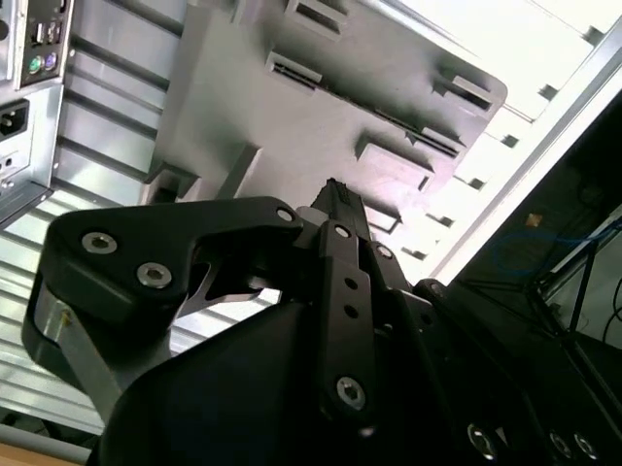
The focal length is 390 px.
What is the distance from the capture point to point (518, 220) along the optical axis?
1.19m

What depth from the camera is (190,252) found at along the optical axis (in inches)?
3.40

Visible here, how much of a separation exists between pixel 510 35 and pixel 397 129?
9.2 cm

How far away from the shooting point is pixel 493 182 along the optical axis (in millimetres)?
304

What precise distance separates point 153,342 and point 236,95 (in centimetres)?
22.9

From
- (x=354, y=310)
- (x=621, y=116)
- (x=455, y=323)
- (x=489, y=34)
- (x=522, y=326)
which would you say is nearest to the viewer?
(x=354, y=310)

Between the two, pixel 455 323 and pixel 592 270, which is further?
pixel 592 270

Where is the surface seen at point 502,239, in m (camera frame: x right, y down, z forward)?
(0.616, 0.030, 1.222)

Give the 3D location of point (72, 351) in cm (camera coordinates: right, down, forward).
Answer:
(-4.8, 2.4, 7.6)

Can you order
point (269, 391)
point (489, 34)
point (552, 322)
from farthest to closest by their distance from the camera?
1. point (552, 322)
2. point (489, 34)
3. point (269, 391)

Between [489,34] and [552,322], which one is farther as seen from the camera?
[552,322]

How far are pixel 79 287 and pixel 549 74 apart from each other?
0.995ft

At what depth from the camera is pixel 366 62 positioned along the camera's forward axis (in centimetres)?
25.6

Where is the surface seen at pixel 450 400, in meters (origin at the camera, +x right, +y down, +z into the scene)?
(0.027, 0.033, 0.073)

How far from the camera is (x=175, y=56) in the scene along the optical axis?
26.5 cm

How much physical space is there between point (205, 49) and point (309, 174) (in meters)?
0.11

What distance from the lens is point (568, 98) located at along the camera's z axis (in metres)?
0.27

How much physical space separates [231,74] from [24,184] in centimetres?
19.1

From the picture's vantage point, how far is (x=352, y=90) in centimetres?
26.7

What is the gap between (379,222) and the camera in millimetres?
310

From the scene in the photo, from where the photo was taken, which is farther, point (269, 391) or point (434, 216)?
point (434, 216)

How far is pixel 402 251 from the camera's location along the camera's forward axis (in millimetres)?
345

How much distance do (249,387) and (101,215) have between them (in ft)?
0.16
